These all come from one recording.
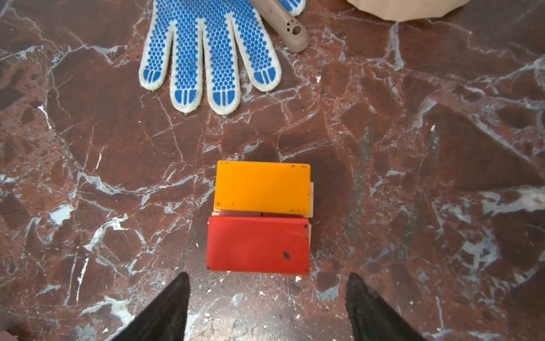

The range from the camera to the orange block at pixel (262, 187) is 116 mm.
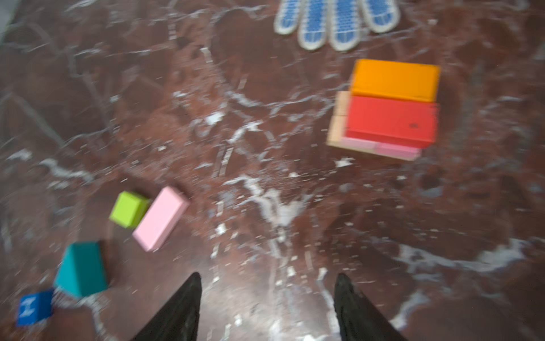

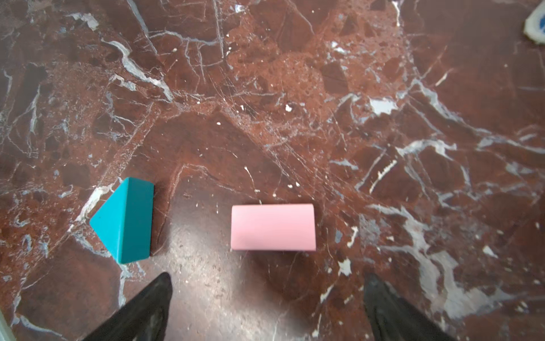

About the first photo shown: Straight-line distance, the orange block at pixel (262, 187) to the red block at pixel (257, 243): 30 mm.
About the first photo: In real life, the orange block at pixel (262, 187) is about 58 mm long.
